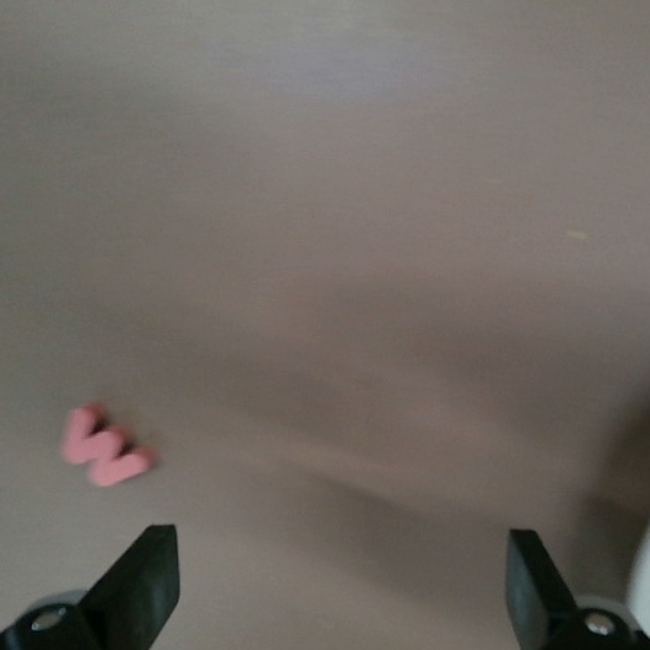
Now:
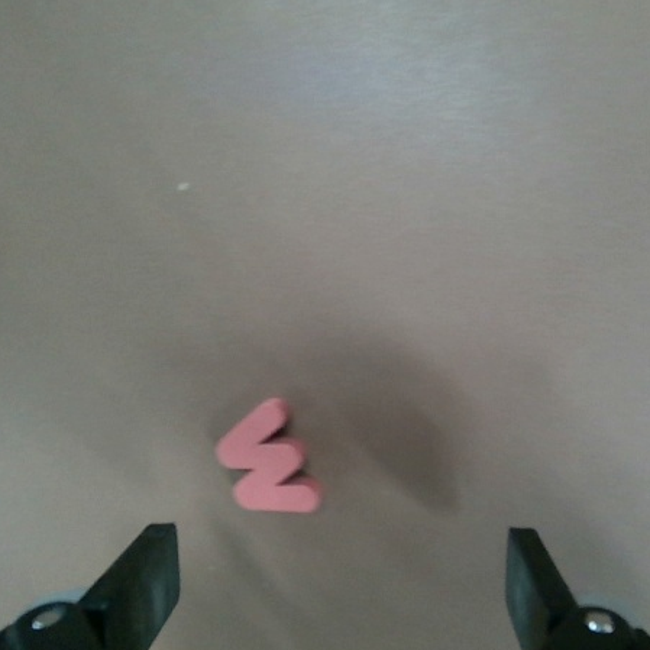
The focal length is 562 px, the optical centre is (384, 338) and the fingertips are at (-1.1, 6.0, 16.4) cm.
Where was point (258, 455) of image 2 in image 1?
[92, 447]
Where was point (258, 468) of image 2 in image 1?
[95, 455]
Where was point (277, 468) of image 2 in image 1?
[107, 450]
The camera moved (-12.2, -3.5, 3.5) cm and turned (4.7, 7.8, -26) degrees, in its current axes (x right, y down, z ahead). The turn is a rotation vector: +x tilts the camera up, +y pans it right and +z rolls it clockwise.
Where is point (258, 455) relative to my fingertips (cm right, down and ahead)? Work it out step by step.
Same point in image 1: (92, 447)
Lens distortion: small
With the camera's turn undone = (92, 447) rotated by (-4.7, -7.8, 26) degrees = (-46, 333)
Parallax in x = -46 - 258 = -304 px
Pixels from centre = -46 - 384 = -430 px
Depth = (focal length × move right - pixels from centre × move ahead) / parallax = (562 × (-12.2) - (-430) × 3.5) / (-304) = (-6856.4 - (-1505)) / (-304) = -5351.4 / (-304) = 17.6 cm
Right of the camera = (x - centre x) × depth / focal length = (258 - 384) × 17.6 / 562 = -3.9 cm
Down from the camera = (y - centre y) × depth / focal length = (455 - 338) × 17.6 / 562 = 3.7 cm
From the fingertips = (right, down, depth) - fingertips = (-3.9, 3.7, 17.6) - (-1.1, 6.0, 16.4) = (-2.8, -2.3, 1.2) cm
If I closed now, would that point be between the fingertips? no
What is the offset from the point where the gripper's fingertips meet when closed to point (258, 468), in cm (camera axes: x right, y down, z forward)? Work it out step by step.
Same point in image 1: (95, 455)
Lens distortion: small
With the camera's turn undone = (95, 455) rotated by (-4.7, -7.8, 26) degrees = (-48, 343)
Parallax in x = -48 - 258 = -306 px
Pixels from centre = -48 - 384 = -432 px
Depth = (focal length × move right - pixels from centre × move ahead) / parallax = (562 × (-12.2) - (-432) × 3.5) / (-306) = (-6856.4 - (-1512)) / (-306) = -5344.4 / (-306) = 17.5 cm
Right of the camera = (x - centre x) × depth / focal length = (258 - 384) × 17.5 / 562 = -3.9 cm
Down from the camera = (y - centre y) × depth / focal length = (468 - 338) × 17.5 / 562 = 4.0 cm
From the fingertips = (right, down, depth) - fingertips = (-3.9, 4.0, 17.5) - (-1.1, 6.0, 16.4) = (-2.8, -2.0, 1.1) cm
If I closed now, would that point be between the fingertips? maybe
